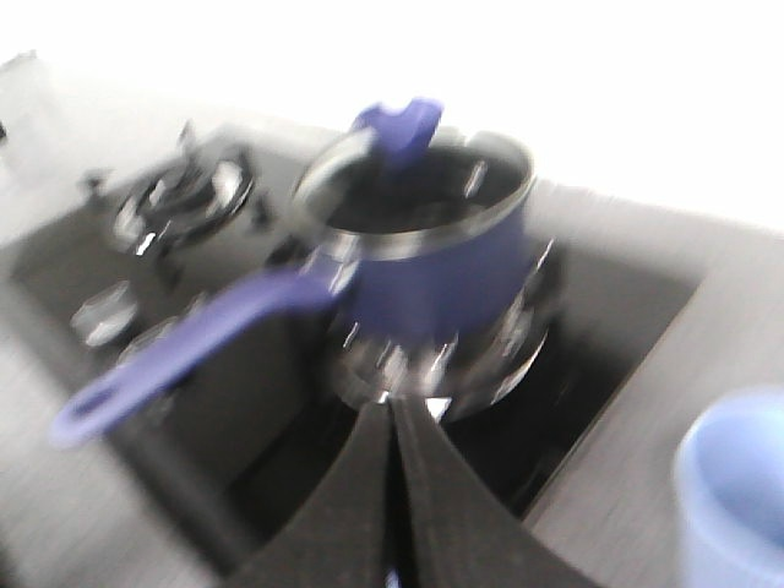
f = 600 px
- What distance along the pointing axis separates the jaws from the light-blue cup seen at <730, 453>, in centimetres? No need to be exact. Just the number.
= 14
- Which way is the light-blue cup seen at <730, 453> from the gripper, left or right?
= right
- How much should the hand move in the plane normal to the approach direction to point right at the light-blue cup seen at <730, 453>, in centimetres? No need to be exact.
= right by 16 and down by 11
